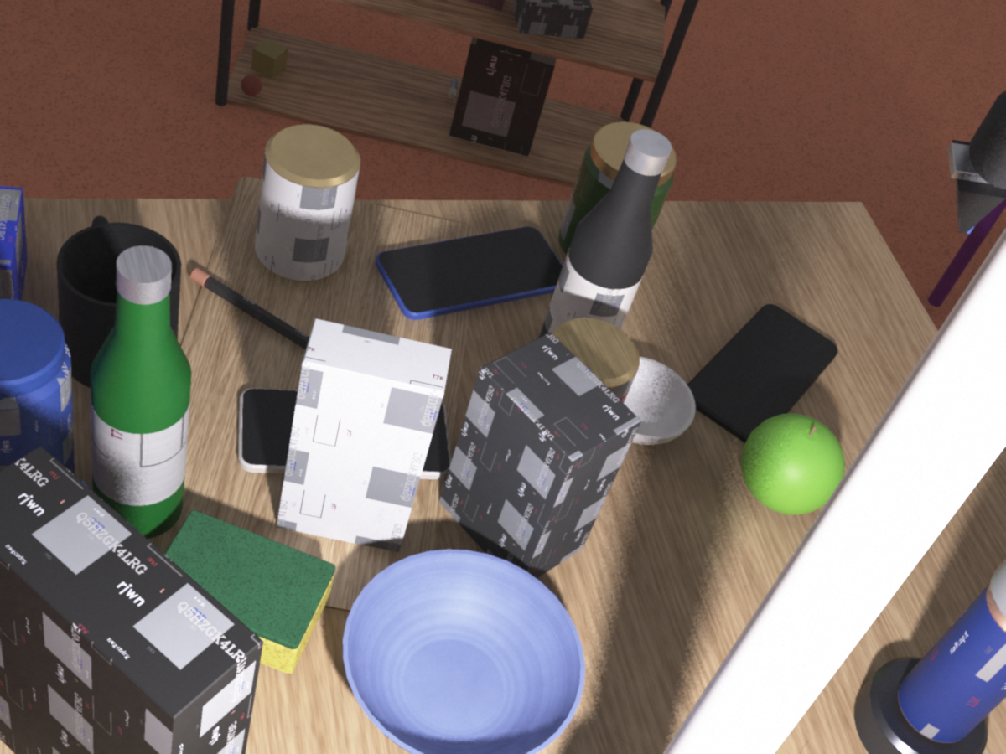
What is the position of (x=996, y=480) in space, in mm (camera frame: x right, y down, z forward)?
(415, 87, 1111)

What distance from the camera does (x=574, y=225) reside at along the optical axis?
1.149 metres

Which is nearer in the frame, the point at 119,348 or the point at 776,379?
the point at 119,348

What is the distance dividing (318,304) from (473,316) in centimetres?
13.0

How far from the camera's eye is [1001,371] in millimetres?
458

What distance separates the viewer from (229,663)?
0.610 metres

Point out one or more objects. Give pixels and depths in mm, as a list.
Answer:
- box [536, 456]: 849 mm
- pencil [250, 307]: 1041 mm

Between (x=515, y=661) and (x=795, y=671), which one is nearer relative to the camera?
(x=795, y=671)

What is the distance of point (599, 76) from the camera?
2796mm

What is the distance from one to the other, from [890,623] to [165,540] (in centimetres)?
53.1

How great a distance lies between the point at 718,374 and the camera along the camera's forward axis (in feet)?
3.644

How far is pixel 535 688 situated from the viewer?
34.17 inches

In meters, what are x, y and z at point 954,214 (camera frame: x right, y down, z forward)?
(0.937, -0.337, 2.743)

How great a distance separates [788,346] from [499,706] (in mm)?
454

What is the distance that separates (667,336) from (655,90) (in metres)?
1.297

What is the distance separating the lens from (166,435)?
0.820 metres

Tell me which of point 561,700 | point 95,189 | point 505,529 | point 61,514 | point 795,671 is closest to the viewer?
point 795,671

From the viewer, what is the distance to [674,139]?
106.49 inches
